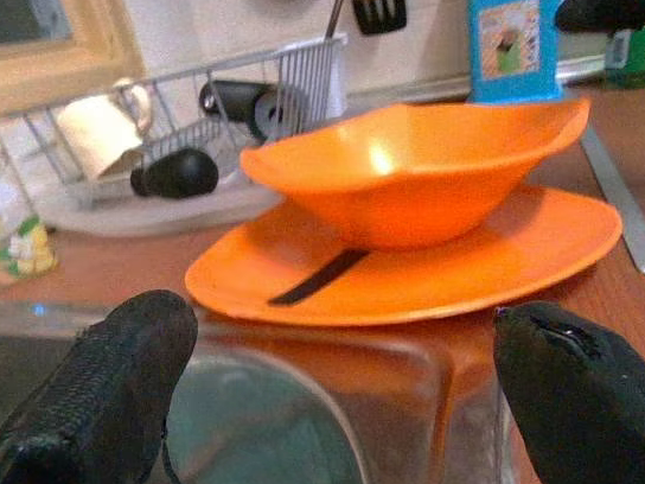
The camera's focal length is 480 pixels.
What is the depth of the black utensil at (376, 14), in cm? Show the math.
Actual span ≈ 7.4 cm
Endpoints: (356, 14), (406, 14)
Apparent span = 406 - 356 = 50 px
Distance = focal length · actual span / apparent span = 480 · 7.4 / 50 = 71.0 cm
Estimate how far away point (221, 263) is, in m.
0.297
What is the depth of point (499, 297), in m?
0.201
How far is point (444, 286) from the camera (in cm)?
23.7
